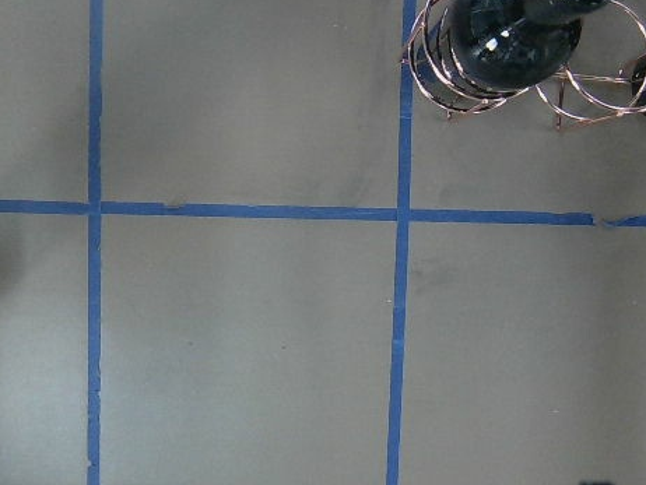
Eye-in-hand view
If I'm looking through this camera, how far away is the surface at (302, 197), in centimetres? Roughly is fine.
51
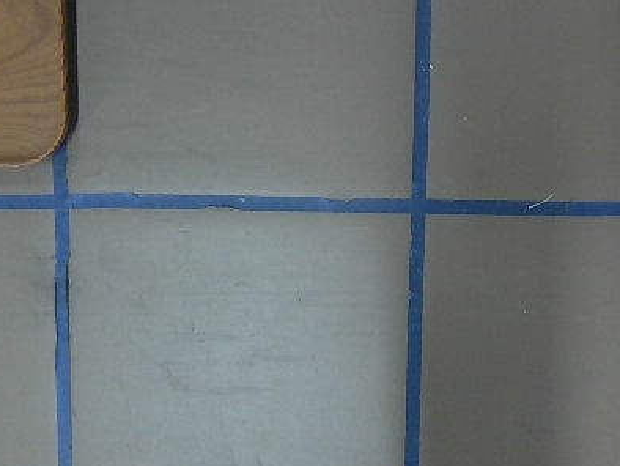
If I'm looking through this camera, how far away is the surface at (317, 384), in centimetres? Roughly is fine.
50
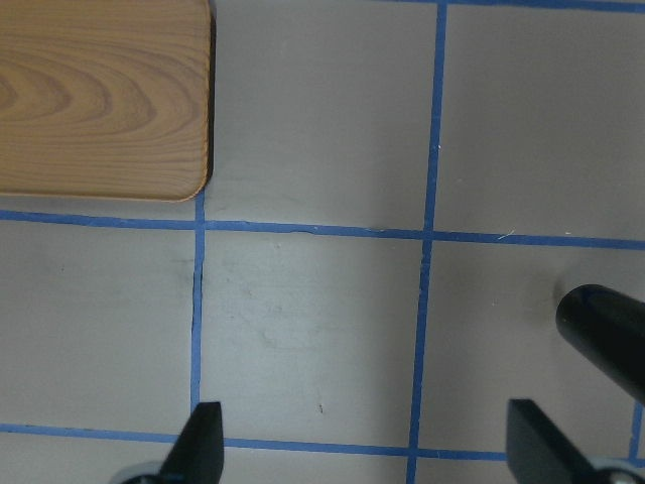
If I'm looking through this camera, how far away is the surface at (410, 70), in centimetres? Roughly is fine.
48
